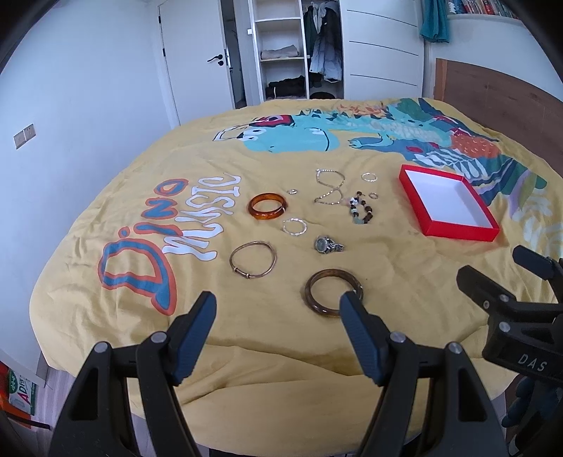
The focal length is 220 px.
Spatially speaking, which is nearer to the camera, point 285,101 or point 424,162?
point 424,162

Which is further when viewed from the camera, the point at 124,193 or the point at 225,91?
the point at 225,91

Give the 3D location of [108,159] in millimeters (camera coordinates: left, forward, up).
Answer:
(1339, 1233, 611)

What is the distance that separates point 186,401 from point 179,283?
0.17 meters

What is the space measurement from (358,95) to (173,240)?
1726 millimetres

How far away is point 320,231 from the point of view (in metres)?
0.35

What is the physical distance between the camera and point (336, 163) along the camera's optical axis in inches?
20.58

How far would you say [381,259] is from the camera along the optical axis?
0.30 m

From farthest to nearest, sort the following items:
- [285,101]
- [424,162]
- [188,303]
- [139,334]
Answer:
[285,101], [424,162], [188,303], [139,334]

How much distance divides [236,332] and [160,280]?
0.493ft

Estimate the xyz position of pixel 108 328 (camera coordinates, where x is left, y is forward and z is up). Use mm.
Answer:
(264, 237, -142)

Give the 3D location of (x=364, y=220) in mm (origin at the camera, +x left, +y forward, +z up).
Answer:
(-152, 362, 30)

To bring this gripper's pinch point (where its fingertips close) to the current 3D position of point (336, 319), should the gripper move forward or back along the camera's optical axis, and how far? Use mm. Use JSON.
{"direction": "forward", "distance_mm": 108}

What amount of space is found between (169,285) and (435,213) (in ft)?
1.66

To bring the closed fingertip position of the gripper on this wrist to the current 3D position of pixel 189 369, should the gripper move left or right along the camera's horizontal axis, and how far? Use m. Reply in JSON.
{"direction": "left", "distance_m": 0.034}

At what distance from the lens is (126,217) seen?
0.44 metres

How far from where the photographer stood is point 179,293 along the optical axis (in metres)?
0.28

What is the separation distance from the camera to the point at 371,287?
10.49 inches

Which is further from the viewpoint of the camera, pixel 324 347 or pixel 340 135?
pixel 340 135

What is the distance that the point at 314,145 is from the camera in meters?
0.63

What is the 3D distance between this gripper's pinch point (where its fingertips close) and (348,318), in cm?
4.9

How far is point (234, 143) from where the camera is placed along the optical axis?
2.238ft

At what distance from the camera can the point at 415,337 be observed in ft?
0.67

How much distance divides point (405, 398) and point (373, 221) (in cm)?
35.5

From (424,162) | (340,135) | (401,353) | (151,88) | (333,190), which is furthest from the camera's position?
(151,88)

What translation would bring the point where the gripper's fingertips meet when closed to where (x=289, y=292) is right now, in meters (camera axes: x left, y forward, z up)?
(-0.014, 0.142, -0.037)

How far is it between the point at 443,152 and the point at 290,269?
2.389 feet
